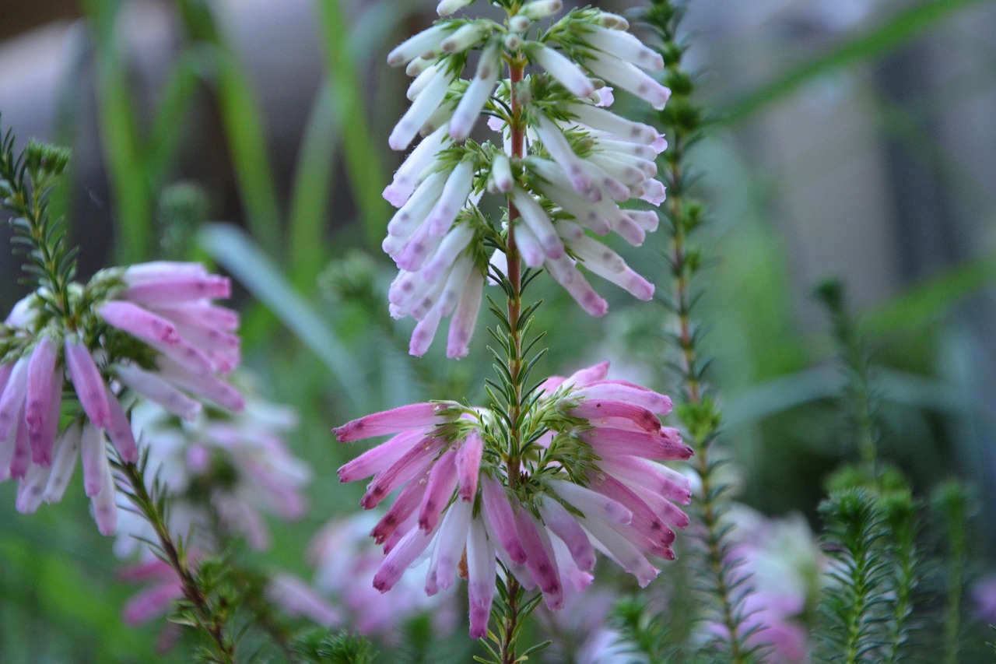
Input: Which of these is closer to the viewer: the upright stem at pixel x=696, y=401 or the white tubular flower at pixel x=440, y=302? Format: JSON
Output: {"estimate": "white tubular flower"}
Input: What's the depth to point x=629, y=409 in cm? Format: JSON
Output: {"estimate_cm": 29.0}
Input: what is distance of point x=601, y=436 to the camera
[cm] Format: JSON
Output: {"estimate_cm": 29.1}
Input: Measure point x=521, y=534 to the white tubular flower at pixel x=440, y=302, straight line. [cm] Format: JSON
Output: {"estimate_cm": 5.2}
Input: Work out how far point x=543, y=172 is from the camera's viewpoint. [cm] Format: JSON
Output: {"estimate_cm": 28.1}
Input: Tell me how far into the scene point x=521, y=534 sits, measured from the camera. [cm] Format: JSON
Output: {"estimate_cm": 28.3}
